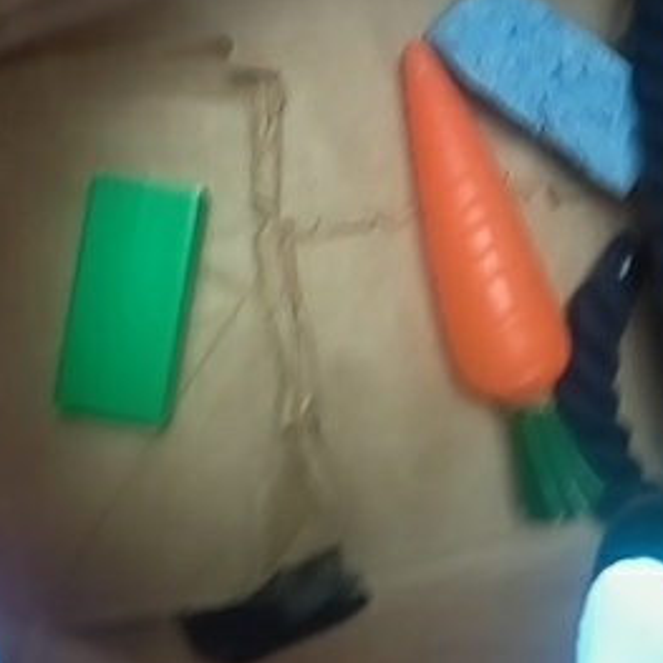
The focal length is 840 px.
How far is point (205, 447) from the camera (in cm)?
22.6
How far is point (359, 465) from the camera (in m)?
0.228
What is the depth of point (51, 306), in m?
0.228
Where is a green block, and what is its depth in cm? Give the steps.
Location: (142, 223)
Opposite edges: (110, 419), (151, 183)
Size in pixels = sqrt((151 - 110)^2 + (419 - 183)^2) = 240 px
Physical size: about 6.2 cm
Distance = focal length * physical size / size in pixels = 840 * 6.2 / 240 = 21.7 cm
